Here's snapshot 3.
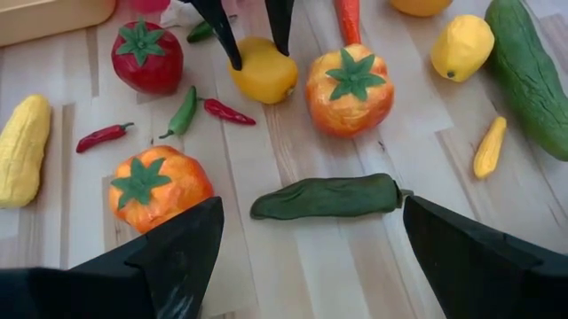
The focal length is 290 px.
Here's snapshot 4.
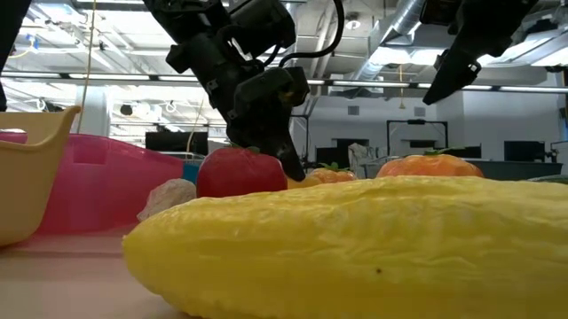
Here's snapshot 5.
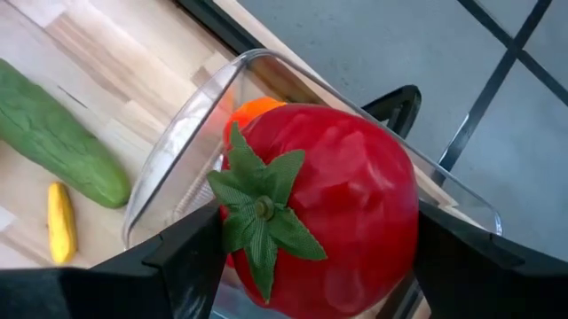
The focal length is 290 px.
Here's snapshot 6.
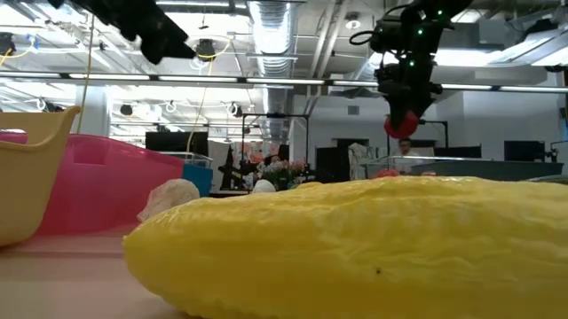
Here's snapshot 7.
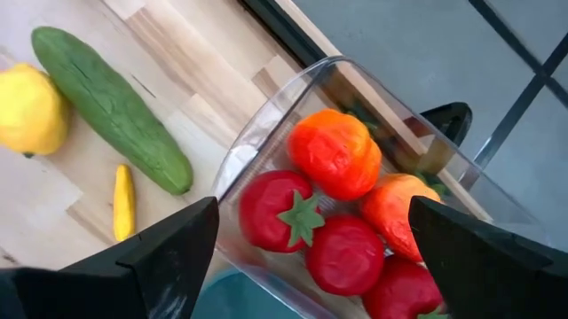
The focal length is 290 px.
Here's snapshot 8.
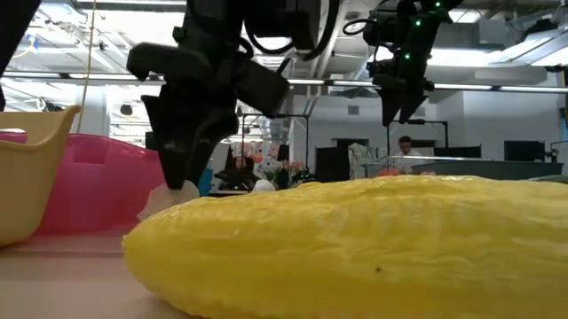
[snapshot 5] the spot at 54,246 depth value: 23 centimetres
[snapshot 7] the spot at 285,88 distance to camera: 19 centimetres
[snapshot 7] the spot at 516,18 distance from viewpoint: 146 centimetres
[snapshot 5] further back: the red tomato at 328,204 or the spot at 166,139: the spot at 166,139
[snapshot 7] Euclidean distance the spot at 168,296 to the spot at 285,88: 15 centimetres
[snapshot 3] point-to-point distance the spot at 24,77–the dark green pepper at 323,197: 38 centimetres
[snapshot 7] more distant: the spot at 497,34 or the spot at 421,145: the spot at 497,34
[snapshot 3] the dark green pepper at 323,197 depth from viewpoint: 24 centimetres
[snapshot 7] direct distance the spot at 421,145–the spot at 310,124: 12 centimetres
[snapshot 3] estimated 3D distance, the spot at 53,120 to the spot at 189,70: 16 centimetres
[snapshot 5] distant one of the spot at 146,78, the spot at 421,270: the spot at 146,78
